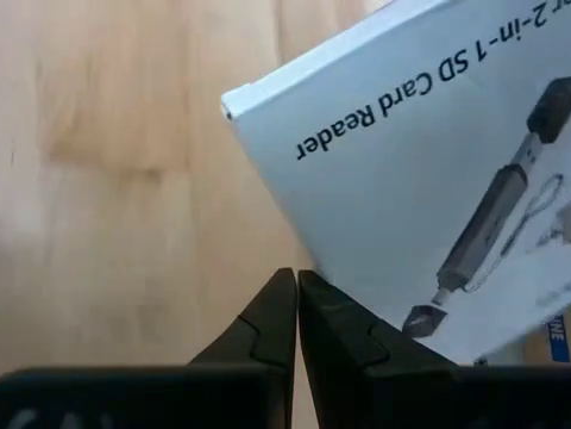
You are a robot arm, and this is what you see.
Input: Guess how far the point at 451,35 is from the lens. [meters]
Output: 0.082 meters.
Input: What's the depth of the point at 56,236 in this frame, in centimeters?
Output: 9.8 centimeters.
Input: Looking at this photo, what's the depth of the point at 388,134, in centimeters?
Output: 9.0 centimeters.
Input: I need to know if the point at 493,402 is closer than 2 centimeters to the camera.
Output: No.
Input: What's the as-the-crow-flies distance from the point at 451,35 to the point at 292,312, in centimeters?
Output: 6.6 centimeters.
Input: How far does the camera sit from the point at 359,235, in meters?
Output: 0.100 meters.
